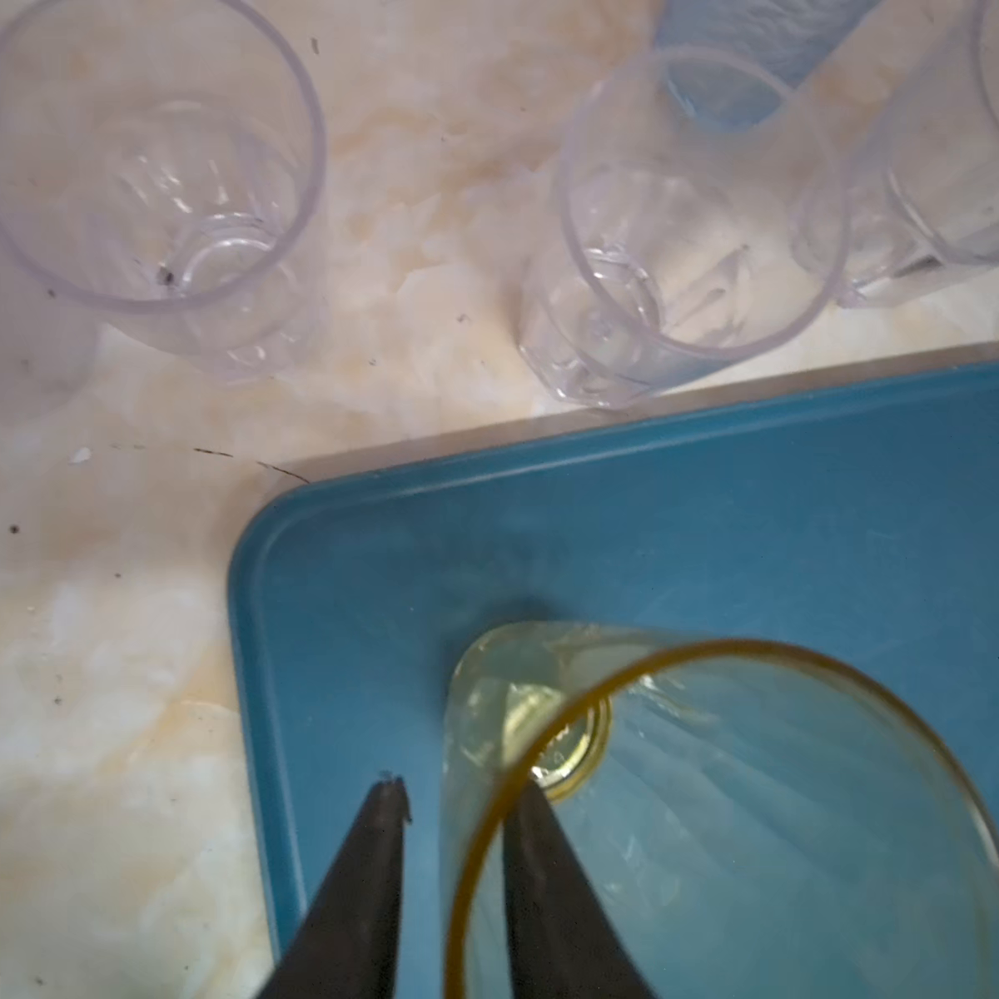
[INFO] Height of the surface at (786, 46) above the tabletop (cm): 4.3
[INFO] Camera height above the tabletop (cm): 22.3
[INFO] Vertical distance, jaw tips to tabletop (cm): 12.3
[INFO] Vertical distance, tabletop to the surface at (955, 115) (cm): 7.9
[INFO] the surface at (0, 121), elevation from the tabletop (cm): 8.6
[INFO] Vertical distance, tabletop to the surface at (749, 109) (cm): 7.8
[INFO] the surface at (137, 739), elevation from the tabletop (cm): 0.0
